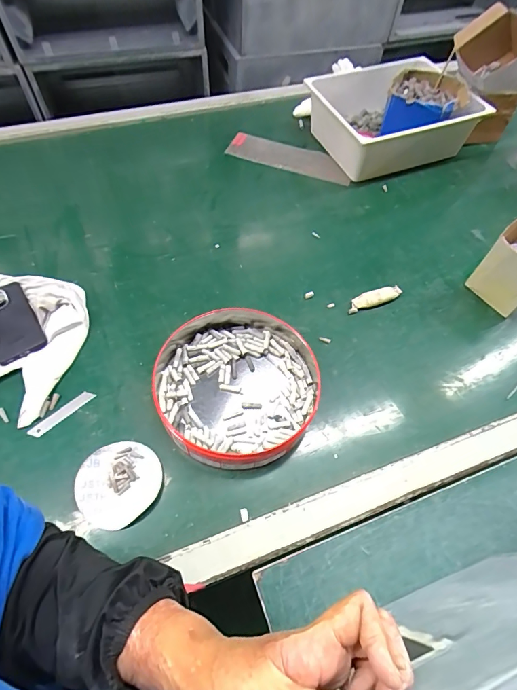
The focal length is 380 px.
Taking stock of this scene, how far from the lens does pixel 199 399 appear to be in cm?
62.6

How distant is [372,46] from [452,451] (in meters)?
1.201

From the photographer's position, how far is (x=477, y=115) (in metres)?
0.812

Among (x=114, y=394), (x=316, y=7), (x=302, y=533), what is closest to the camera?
(x=302, y=533)

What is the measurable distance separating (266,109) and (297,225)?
399mm

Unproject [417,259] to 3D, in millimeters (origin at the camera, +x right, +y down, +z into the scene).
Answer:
(322, -172, 778)

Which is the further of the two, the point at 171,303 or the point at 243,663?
the point at 171,303

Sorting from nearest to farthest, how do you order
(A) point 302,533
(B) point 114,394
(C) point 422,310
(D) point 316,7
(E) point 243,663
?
(E) point 243,663
(A) point 302,533
(B) point 114,394
(C) point 422,310
(D) point 316,7

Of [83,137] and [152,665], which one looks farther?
[83,137]

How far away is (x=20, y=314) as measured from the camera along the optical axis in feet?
2.294

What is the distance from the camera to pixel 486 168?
928 mm

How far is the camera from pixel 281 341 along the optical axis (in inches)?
26.58

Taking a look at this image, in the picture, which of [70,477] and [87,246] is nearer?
[70,477]

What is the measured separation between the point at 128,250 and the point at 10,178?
20.70 inches

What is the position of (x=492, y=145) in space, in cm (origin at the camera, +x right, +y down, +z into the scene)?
(58.4, -49.6, 95.9)

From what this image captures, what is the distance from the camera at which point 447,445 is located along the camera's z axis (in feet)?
1.916

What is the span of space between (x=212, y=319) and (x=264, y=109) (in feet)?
2.151

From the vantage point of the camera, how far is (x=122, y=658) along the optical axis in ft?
0.807

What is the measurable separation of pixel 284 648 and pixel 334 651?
0.094 feet

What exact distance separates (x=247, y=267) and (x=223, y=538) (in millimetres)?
492

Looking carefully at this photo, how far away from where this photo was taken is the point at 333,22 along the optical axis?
3.519ft

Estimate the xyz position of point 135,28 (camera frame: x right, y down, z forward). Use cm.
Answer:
(-39.0, -100.2, 121.8)

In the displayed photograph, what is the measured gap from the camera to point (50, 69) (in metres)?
1.264
